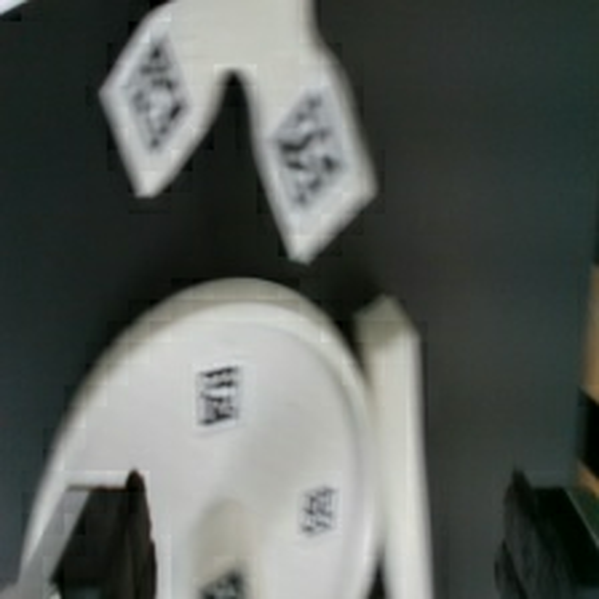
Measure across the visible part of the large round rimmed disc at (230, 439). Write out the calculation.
True size ≈ 17.1 cm
Edge pixels: (60, 439), (370, 439)
Size in the image = 370 − 60 = 310 px
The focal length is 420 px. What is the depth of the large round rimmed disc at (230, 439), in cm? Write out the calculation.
Distance = focal length × true size / size in the image = 420 × 17.1 / 310 = 23.2 cm
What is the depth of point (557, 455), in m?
0.36
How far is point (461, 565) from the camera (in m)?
0.36
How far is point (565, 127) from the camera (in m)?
0.28
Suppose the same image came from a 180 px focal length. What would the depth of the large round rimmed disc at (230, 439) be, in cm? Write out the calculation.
Distance = focal length × true size / size in the image = 180 × 17.1 / 310 = 9.9 cm
